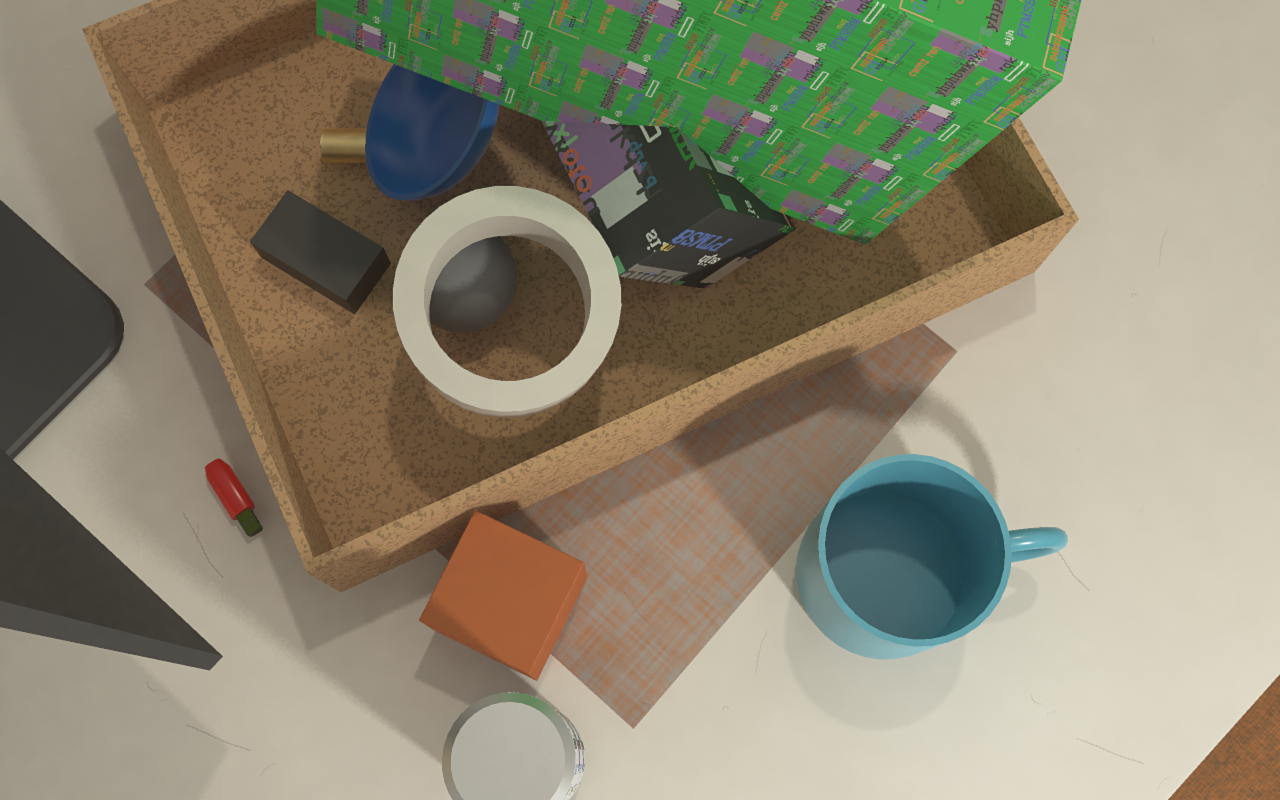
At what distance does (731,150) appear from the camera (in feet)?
2.09

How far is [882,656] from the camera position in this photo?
2.188ft

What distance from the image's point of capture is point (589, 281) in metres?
0.63

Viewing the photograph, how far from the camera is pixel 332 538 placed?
2.274 ft

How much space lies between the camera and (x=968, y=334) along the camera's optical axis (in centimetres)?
72.7

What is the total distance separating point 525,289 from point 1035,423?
0.905ft

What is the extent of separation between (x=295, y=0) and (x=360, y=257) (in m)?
0.15

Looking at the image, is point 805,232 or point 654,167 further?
point 805,232

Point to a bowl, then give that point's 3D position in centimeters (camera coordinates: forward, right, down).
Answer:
(424, 135), at (72.6, -11.4, -14.0)

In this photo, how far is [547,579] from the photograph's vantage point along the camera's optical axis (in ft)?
2.08

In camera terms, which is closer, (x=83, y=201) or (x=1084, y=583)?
(x=1084, y=583)

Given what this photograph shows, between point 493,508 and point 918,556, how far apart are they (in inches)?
8.45

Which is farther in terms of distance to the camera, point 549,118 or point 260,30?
point 260,30

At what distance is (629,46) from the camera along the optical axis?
576 mm

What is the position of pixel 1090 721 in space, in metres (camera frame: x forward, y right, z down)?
(0.677, 0.222, 0.158)

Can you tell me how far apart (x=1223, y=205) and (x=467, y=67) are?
415mm

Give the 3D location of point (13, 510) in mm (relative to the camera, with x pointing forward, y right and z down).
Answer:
(510, -233, 41)

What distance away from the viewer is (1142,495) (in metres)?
0.71
